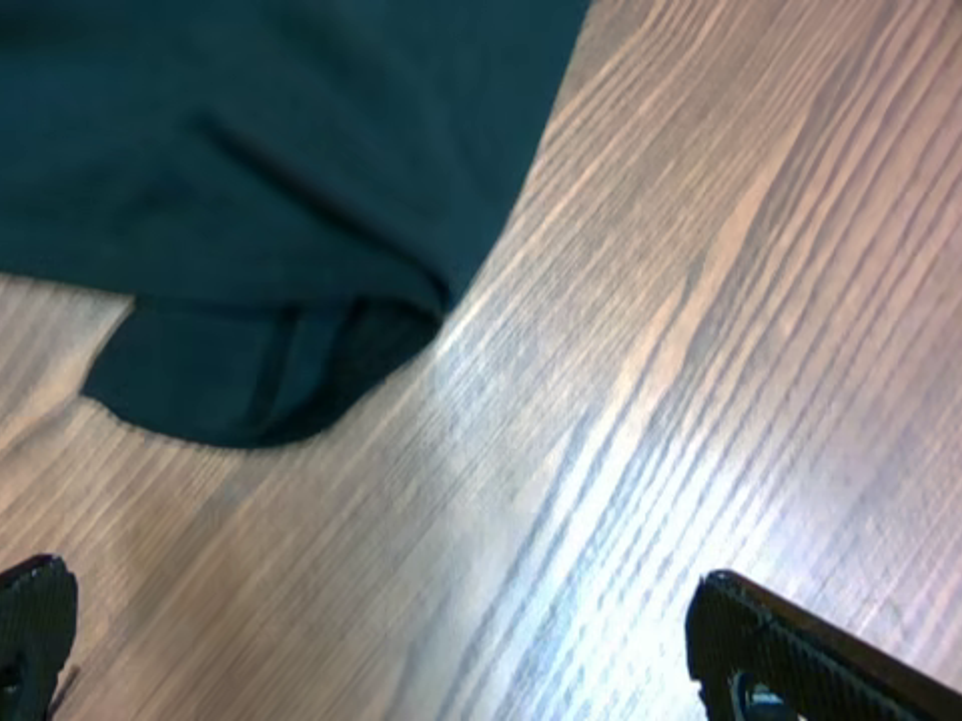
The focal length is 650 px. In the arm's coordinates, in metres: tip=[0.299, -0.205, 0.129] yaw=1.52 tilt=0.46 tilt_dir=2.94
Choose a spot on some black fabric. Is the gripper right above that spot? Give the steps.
Black fabric: pixel (245, 161)
Going straight down, the gripper lands at: (355, 452)
Gap right in the picture ≈ -0.040 m
Gap up in the picture ≈ 0.102 m
Picture right, in the arm's axes = (cos(yaw), sin(yaw)) = (cos(1.52), sin(1.52)) = (0.051, 0.999)
Picture up, in the arm's axes = (-sin(yaw), cos(yaw)) = (-0.999, 0.051)
Move = gap right × picture right + gap up × picture up = -0.040 × (0.051, 0.999) + 0.102 × (-0.999, 0.051) = (-0.104, -0.035) m
Target = tip + move = (0.299, -0.205) + (-0.104, -0.035) = (0.195, -0.240) m
Length of the move = √((-0.104)² + (-0.035)²) = 0.110 m
Lined up (within 0.02 m)? 0.110 ≥ 0.02, so no
